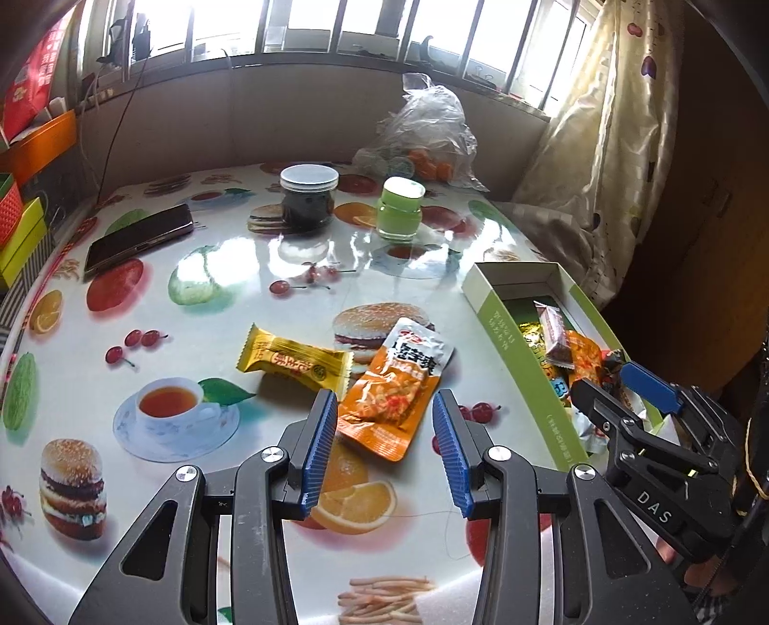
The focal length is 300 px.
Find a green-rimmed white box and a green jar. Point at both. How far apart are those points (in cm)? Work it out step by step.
Green-rimmed white box: pixel (498, 281), depth ≈ 31.1 cm
Green jar: pixel (399, 211), depth ≈ 31.9 cm
Difference in the image plane ≈ 13.6 cm
Depth difference = 31.9 - 31.1 = 0.8 cm
Straight-line distance = sqrt(difference in the image plane^2 + depth difference^2) = sqrt(13.6^2 + 0.8^2) = 13.6 cm
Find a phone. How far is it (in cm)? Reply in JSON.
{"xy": [172, 222], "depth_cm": 28.8}
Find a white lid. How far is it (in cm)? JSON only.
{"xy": [313, 179], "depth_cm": 30.1}
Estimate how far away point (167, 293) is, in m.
0.230
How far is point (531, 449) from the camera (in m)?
0.199
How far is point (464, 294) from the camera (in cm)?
30.3
